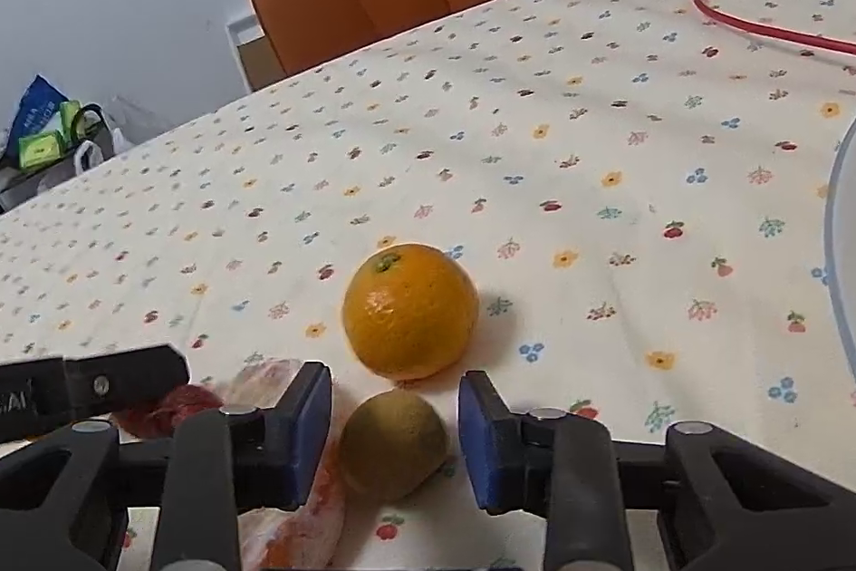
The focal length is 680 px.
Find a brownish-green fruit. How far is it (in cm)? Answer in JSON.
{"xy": [391, 447], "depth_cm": 16.0}
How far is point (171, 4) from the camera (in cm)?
181.9
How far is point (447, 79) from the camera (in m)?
0.360
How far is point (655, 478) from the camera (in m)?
0.086
